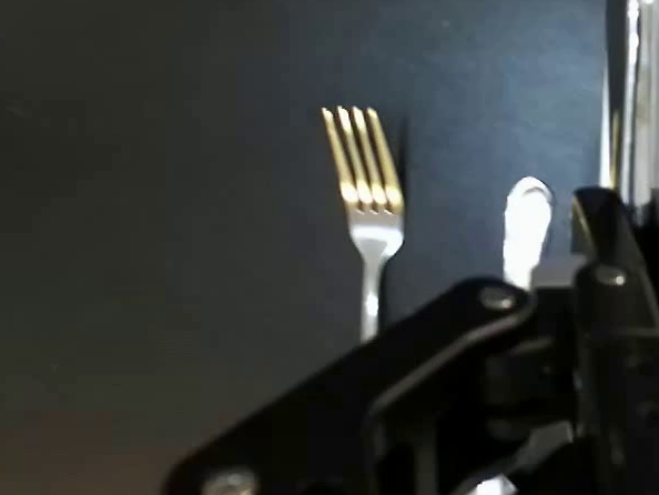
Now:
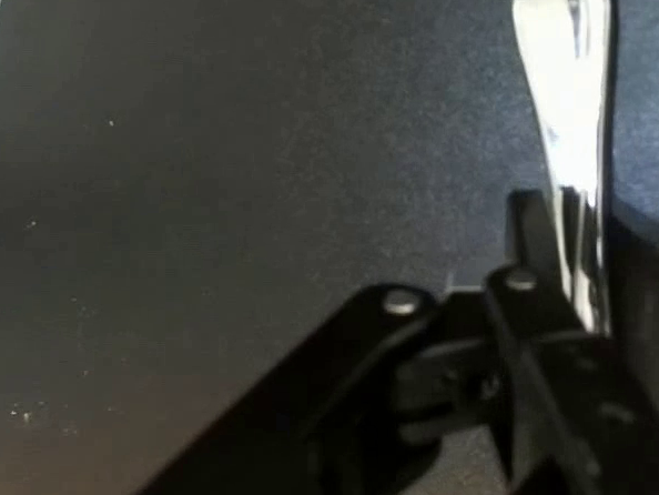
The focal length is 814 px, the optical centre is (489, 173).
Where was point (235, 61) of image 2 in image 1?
[53, 160]
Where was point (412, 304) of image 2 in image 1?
on the gripper
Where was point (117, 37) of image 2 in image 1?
out of view
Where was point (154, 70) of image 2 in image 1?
[1, 154]
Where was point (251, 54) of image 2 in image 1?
[62, 158]
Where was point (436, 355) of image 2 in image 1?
on the gripper
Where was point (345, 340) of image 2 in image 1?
on the gripper
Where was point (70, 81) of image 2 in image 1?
out of view
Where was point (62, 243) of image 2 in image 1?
out of view
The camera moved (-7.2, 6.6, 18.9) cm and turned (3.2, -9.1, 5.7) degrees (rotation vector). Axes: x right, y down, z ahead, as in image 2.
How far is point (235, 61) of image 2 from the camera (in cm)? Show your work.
In image 1: (53, 160)
Lens distortion: small
With the camera's turn undone = (53, 160) rotated by (-3.2, 9.1, -5.7) degrees = (210, 239)
Parallax in y = 239 - 61 = 178 px
Pixels from centre = 239 - 173 = 66 px
Depth = (focal length * move down - pixels from centre * move ahead) / parallax = (814 * 6.6 - 66 * 18.9) / 178 = (5372.4 - 1247.4) / 178 = 4125 / 178 = 23.2 cm
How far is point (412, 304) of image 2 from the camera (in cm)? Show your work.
In image 1: it moves with the camera, so can't triangulate
Depth by eye ~ 11.8 cm
